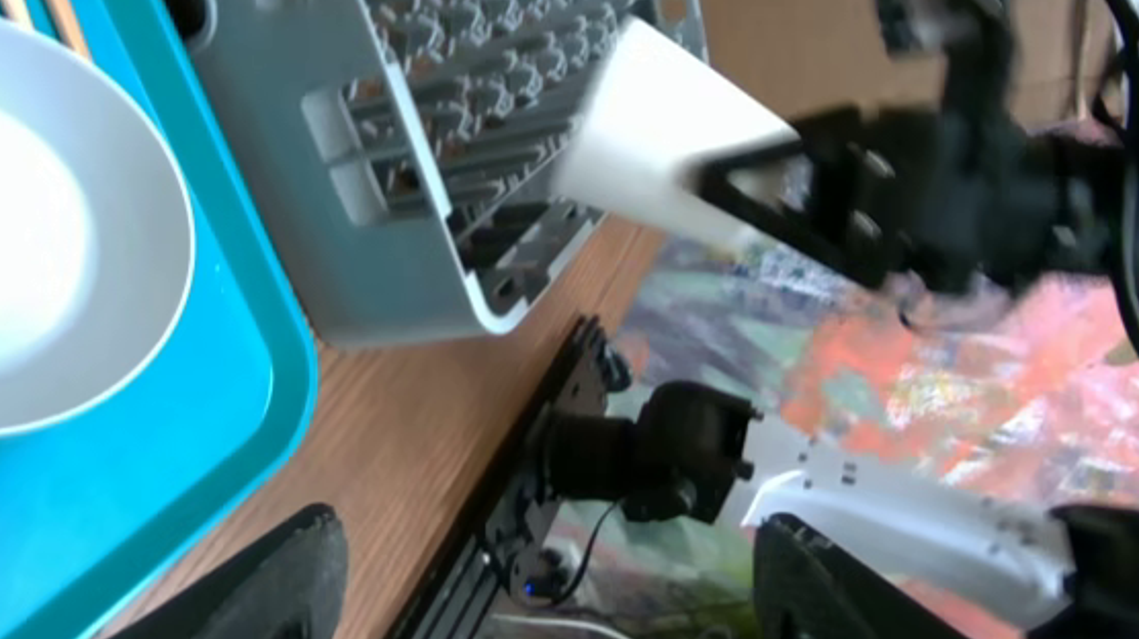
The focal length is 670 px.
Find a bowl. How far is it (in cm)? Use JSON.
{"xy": [44, 201], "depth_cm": 23.7}
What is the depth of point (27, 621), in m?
0.232
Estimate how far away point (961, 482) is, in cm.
102.7
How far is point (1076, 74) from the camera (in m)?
0.689
